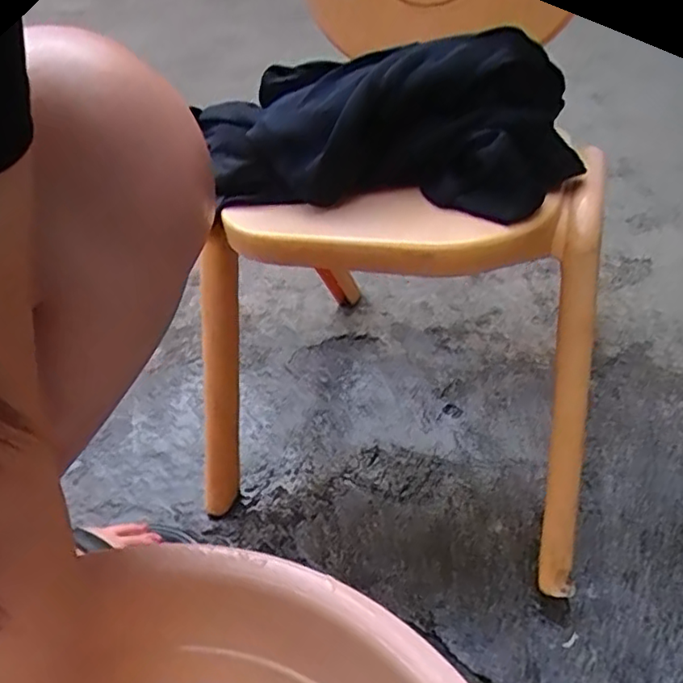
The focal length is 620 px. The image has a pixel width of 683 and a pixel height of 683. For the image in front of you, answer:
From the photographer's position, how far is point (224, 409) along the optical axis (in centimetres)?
59.0

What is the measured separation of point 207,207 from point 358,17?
35.6cm

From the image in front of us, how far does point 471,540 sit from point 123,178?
1.497 ft

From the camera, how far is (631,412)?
2.144 ft

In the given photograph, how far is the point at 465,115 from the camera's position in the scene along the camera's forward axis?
43.3 centimetres

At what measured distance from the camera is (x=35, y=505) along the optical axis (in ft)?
0.954

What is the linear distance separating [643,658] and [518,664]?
0.314ft

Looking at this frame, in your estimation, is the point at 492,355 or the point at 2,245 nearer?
the point at 2,245

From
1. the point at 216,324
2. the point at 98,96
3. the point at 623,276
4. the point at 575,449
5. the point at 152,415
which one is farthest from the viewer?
the point at 623,276

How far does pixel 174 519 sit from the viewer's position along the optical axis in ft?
2.031

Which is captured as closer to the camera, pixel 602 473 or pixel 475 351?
pixel 602 473

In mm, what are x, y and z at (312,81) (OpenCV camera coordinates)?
(-23, -202, 484)

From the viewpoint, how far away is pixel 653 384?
0.663 m

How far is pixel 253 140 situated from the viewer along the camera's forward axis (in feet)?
1.592

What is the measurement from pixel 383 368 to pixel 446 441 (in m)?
0.128

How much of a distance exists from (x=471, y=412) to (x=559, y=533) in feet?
0.690

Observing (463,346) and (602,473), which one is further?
(463,346)

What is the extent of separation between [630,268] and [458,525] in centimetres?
42.2

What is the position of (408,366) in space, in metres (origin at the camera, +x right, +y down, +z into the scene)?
(0.083, 0.031, 0.766)

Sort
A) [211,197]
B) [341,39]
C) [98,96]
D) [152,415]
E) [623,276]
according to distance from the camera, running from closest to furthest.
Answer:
1. [98,96]
2. [211,197]
3. [341,39]
4. [152,415]
5. [623,276]

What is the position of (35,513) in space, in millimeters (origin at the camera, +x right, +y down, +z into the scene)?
(-143, 80, 291)

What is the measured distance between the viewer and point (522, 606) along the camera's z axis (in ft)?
1.739

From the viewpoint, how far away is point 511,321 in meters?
0.789
